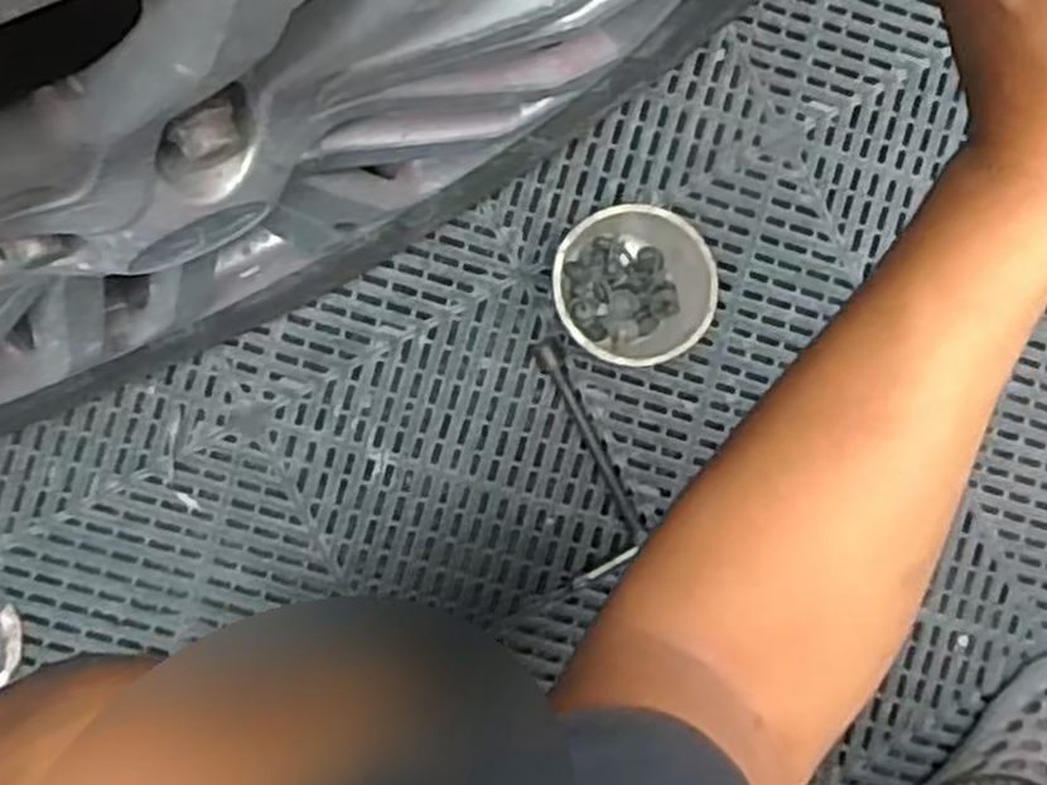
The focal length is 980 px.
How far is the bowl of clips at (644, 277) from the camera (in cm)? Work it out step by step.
Edge pixels: (550, 286), (718, 286)
Actual span ≈ 10.3 cm
Span in the image = 718 - 550 = 168 px
Distance from the camera = focal length * actual span / span in the image = 980 * 10.3 / 168 = 60.1 cm
